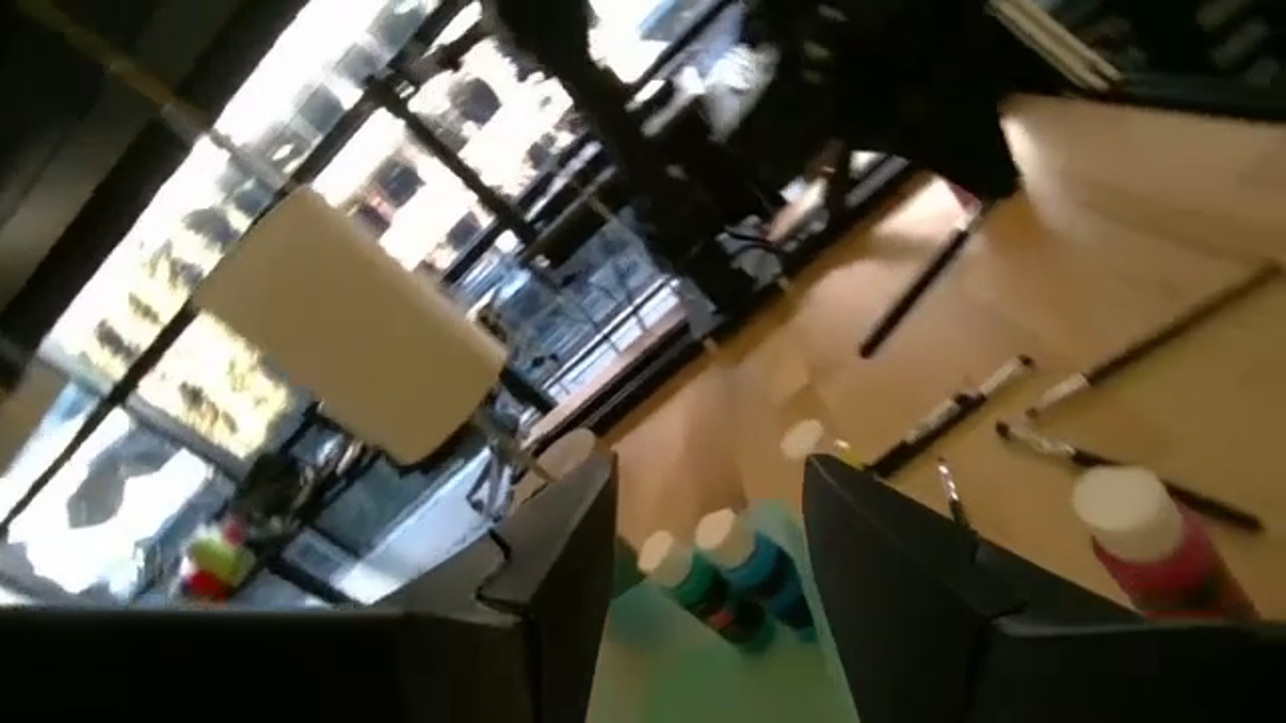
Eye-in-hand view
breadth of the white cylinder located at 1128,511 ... 2.6 cm.
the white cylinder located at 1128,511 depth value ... 21.5 cm.
